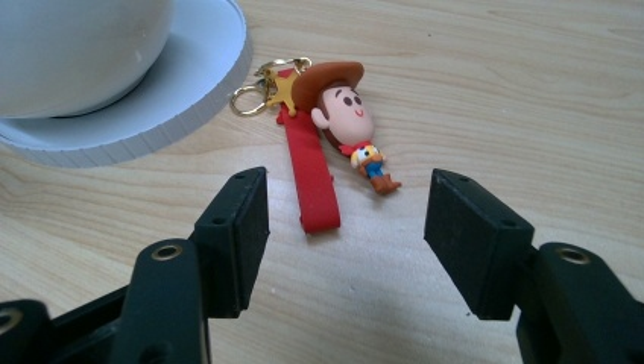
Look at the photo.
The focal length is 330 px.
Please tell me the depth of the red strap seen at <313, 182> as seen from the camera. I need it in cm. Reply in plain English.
The depth of the red strap seen at <313, 182> is 15.2 cm.
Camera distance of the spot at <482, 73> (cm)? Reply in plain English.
The range from the camera to the spot at <482, 73> is 20.1 cm.
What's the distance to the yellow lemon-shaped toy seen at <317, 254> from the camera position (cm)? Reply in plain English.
I'd need a view that shows the yellow lemon-shaped toy, and this one doesn't.
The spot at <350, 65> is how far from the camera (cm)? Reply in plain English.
The scene depth at the spot at <350, 65> is 15.9 cm.
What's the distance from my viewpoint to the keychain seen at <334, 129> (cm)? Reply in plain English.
The camera sees the keychain seen at <334, 129> at a depth of 15.8 cm.
